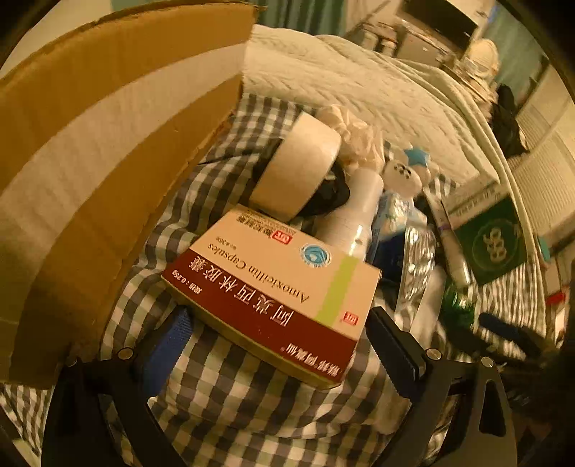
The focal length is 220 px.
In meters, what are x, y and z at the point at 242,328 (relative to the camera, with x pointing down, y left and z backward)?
(0.038, 0.017, -0.094)

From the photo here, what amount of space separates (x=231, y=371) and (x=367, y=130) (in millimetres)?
220

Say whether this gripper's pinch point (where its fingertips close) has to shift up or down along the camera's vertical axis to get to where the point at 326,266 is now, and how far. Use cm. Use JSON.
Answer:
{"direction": "up", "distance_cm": 2.3}

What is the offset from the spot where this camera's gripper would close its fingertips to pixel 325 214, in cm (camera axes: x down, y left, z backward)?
(-5.7, -3.5, -3.4)

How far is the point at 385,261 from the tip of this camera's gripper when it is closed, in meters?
0.086

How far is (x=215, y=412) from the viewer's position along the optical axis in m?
0.099

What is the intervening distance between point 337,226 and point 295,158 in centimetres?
5.9

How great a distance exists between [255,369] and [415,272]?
5.02 inches

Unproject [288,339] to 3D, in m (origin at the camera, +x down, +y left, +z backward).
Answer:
(0.043, -0.004, -0.092)

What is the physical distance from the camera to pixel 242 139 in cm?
20.4

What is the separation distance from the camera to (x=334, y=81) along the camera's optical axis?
0.782ft

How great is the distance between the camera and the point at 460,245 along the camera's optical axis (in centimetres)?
15.9

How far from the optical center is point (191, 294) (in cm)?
10.1

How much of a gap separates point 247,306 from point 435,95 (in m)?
0.629

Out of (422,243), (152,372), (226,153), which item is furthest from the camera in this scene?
(226,153)

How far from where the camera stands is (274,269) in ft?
0.375

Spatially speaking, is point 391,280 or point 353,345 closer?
point 353,345

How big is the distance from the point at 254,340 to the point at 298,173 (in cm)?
9.0

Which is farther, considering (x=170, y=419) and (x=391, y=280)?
(x=391, y=280)

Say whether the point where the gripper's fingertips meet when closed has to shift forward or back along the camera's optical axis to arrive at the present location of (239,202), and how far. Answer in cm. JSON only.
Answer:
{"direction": "forward", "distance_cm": 4.7}

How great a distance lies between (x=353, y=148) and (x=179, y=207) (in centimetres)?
16.2

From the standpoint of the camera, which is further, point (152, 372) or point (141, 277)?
point (141, 277)

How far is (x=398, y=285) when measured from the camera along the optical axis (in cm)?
14.8

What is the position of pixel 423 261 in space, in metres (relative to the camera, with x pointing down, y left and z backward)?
(0.014, -0.114, -0.149)

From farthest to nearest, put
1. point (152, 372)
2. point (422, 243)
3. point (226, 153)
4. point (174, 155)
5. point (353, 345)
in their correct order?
point (226, 153) → point (422, 243) → point (174, 155) → point (353, 345) → point (152, 372)

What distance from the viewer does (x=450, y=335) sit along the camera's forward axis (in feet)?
0.458

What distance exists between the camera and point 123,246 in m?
0.097
